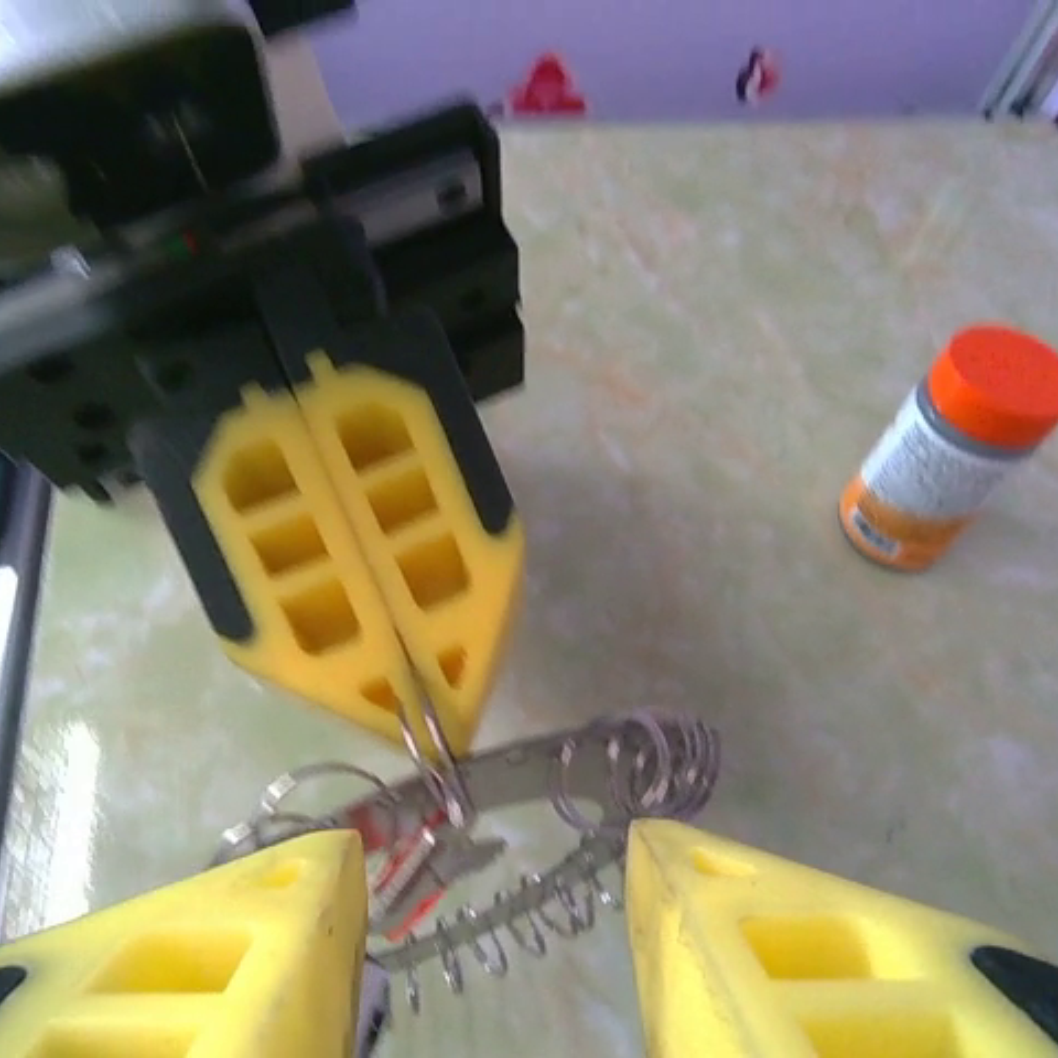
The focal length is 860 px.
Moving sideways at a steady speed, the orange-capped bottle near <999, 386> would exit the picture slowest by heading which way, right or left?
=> left
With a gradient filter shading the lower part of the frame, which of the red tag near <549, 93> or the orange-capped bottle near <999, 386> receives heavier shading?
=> the orange-capped bottle
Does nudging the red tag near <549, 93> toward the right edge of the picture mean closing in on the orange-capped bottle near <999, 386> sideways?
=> yes
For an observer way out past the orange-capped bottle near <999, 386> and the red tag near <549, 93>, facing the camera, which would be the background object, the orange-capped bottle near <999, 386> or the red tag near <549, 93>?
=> the orange-capped bottle
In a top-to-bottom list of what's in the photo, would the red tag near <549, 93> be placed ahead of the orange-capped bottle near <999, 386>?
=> yes
